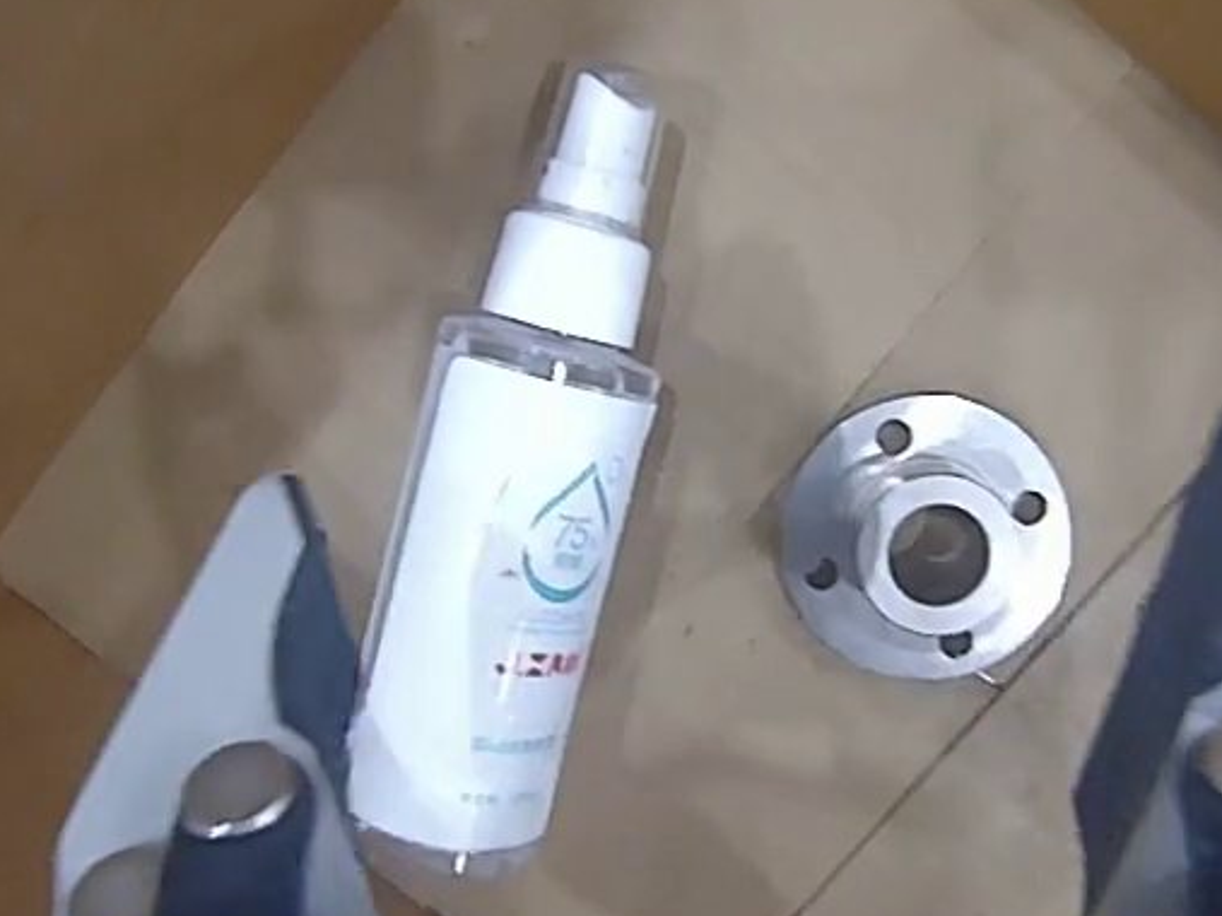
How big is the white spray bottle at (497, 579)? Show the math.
Real size ≈ 13.5 cm
Edge pixels: (429, 863), (619, 71)
Apparent size = √((619 - 429)² + (863 - 71)²) = 814 px
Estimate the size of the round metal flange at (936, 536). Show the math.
Real size ≈ 5.5 cm
Edge pixels: (782, 536), (1071, 536)
Apparent size = 1071 - 782 = 289 px
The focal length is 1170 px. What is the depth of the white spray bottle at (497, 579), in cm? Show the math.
Depth = focal length × real size / apparent size = 1170 × 13.5 / 814 = 19.4 cm
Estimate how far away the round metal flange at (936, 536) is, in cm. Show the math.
Depth = focal length × real size / apparent size = 1170 × 5.5 / 289 = 22.3 cm
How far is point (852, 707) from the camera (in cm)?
23.3
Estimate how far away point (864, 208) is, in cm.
21.9
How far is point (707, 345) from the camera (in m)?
0.223
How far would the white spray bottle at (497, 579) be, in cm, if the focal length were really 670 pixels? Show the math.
Depth = focal length × real size / apparent size = 670 × 13.5 / 814 = 11.1 cm
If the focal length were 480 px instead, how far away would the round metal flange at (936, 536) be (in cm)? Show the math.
Depth = focal length × real size / apparent size = 480 × 5.5 / 289 = 9.1 cm
